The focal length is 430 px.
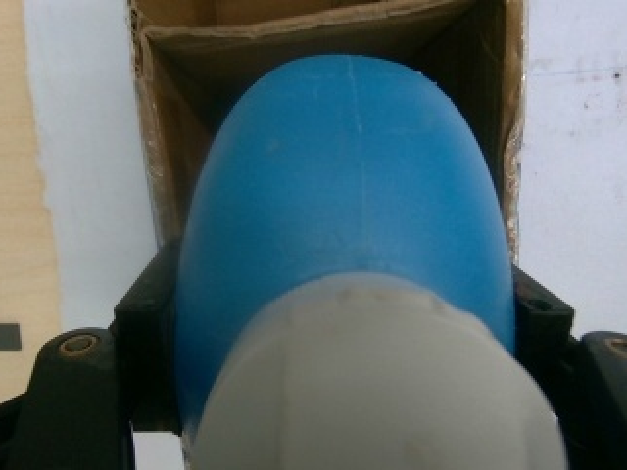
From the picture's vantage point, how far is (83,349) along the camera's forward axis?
76 millimetres

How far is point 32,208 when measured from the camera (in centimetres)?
28.6

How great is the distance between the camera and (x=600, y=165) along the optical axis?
0.287m

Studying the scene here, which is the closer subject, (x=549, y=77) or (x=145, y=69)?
(x=145, y=69)

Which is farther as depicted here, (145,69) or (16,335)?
(16,335)

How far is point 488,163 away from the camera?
0.124 meters

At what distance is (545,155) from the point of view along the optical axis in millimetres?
284

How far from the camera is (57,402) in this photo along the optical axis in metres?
0.063

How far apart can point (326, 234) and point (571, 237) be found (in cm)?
27.3

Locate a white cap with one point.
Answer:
(375, 382)

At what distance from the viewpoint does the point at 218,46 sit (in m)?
0.117

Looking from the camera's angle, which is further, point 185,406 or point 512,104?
point 512,104

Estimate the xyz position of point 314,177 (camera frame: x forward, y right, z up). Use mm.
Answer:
(82, 0, 11)

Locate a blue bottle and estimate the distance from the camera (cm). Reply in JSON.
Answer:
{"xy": [345, 177], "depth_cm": 8.2}

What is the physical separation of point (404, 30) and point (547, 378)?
0.340 feet

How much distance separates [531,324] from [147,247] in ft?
0.811

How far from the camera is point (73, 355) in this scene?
7.3cm

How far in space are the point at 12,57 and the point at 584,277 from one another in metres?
0.411

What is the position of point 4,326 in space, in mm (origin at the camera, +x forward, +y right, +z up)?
(298, -230, -68)
